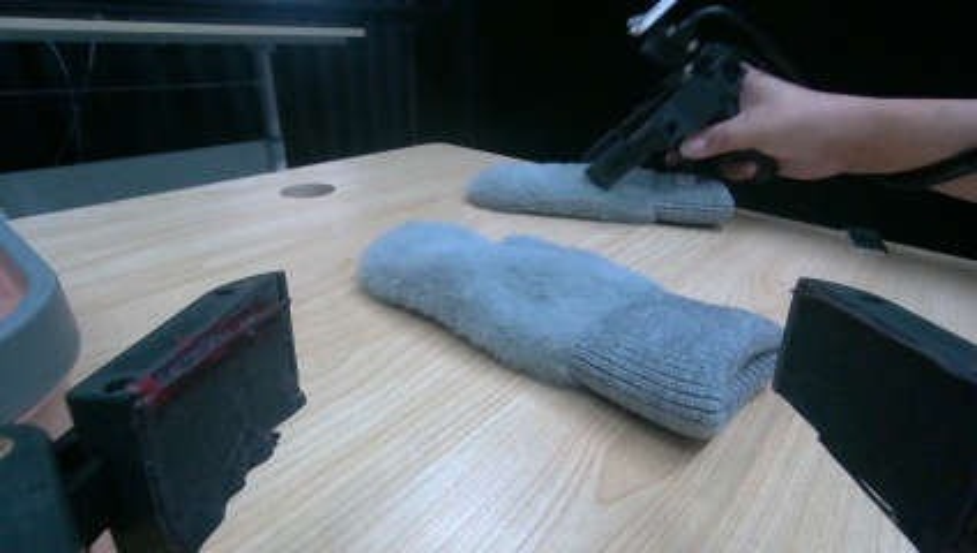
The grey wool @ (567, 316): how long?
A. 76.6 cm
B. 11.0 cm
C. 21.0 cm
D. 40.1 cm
C

